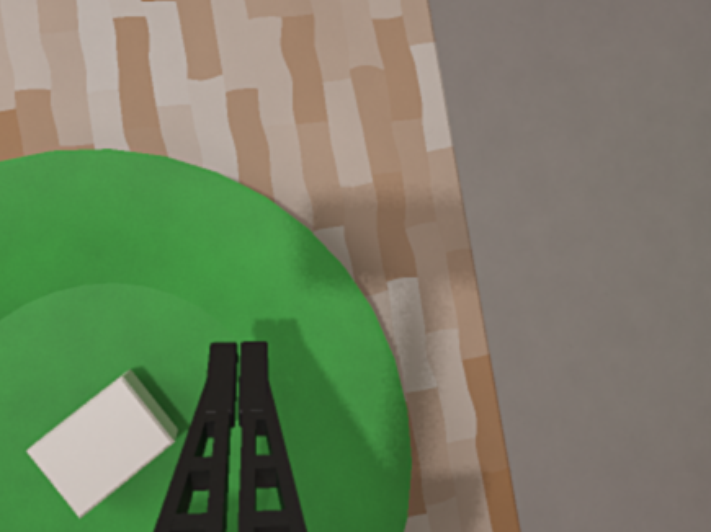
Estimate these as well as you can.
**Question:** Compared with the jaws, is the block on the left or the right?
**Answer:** Left.

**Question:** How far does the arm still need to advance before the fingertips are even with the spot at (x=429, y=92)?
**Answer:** 11.7 centimetres.

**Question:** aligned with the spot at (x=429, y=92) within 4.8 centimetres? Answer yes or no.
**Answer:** No.

